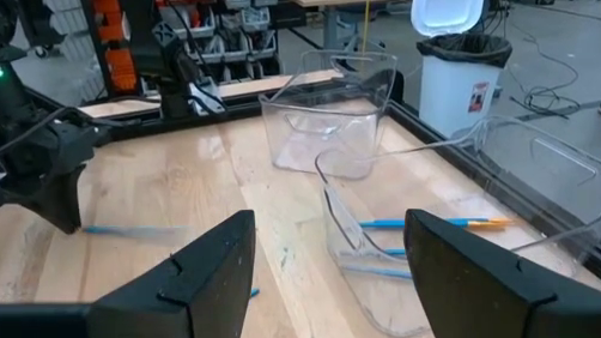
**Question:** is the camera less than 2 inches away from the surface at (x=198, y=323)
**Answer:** No.

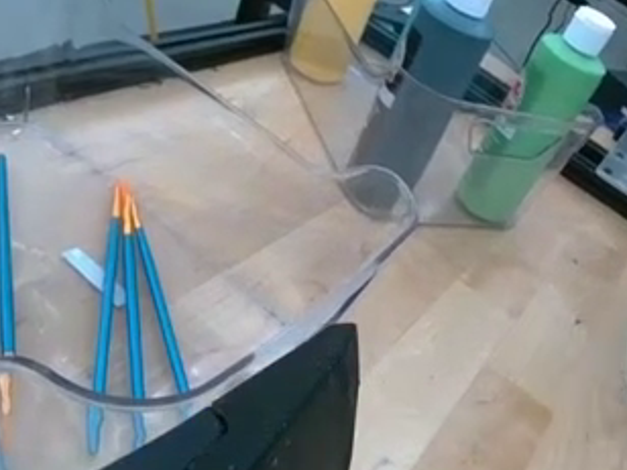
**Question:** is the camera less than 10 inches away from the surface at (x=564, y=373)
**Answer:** No.

